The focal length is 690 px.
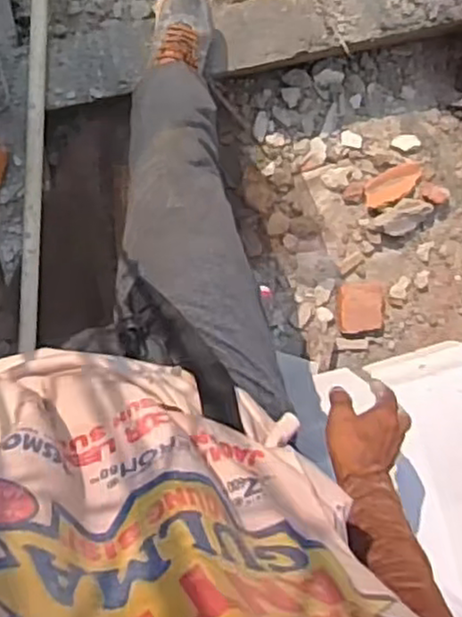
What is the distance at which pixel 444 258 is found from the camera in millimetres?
1757

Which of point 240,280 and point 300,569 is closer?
point 300,569

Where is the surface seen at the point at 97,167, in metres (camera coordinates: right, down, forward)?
(-0.273, -0.289, 1.366)

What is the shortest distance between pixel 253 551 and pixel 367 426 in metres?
0.431

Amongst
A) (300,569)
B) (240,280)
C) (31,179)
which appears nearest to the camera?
(300,569)

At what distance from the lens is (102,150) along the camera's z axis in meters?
1.393

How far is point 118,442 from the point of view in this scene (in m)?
0.381

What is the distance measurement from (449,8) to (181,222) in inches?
39.97

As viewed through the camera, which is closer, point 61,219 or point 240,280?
point 240,280

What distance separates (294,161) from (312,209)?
4.68 inches

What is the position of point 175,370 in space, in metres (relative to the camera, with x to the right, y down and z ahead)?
(-0.045, 0.046, 0.555)

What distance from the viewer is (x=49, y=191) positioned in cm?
132.0

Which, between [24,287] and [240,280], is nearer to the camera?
[240,280]

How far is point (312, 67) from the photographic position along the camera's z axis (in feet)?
5.185

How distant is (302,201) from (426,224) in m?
0.309

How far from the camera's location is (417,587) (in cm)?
59.4

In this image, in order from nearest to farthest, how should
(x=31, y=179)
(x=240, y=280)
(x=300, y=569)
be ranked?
(x=300, y=569) → (x=240, y=280) → (x=31, y=179)

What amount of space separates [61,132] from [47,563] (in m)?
1.333

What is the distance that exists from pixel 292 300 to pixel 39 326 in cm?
60.8

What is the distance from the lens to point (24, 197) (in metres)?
1.283

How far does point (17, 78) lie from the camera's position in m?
1.246

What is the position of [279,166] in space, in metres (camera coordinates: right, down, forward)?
(0.110, -0.329, 1.565)

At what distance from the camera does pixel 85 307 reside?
141.1 cm
